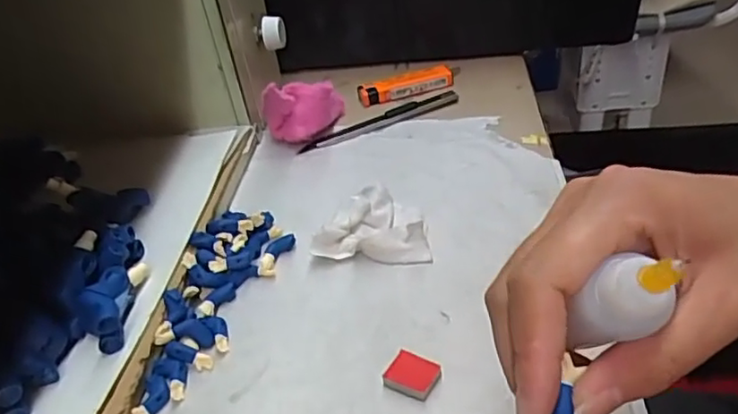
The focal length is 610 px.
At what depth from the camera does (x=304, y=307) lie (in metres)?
0.332

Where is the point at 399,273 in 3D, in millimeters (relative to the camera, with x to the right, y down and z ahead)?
(18, 38, 346)

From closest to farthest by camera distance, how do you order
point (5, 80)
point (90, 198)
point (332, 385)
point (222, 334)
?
point (332, 385), point (222, 334), point (90, 198), point (5, 80)

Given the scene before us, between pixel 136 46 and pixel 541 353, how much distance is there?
382 millimetres

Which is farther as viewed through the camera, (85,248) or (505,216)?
(505,216)

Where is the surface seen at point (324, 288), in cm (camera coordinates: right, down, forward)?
(-2.5, 4.6, 34.3)

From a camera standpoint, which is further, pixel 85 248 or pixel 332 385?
pixel 85 248

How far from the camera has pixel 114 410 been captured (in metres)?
0.267

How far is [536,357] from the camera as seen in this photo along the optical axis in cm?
16.3

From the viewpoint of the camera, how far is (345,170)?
0.439m

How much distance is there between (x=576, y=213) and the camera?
0.563 feet

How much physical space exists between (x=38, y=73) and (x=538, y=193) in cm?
35.7

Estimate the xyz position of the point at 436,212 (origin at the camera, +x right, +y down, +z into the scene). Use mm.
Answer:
(43, 3, 384)

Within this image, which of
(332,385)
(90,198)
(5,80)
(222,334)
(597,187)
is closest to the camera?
(597,187)

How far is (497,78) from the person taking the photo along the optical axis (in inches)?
21.05

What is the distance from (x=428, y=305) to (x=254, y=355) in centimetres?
9.3

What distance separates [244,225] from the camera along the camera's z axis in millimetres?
369

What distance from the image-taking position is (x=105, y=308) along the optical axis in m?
0.289

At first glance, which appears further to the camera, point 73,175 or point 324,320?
point 73,175

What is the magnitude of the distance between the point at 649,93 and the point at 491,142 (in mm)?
990

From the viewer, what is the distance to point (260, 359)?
1.004 feet

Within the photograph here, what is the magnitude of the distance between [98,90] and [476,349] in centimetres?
33.6

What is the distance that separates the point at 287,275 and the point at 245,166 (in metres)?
0.119
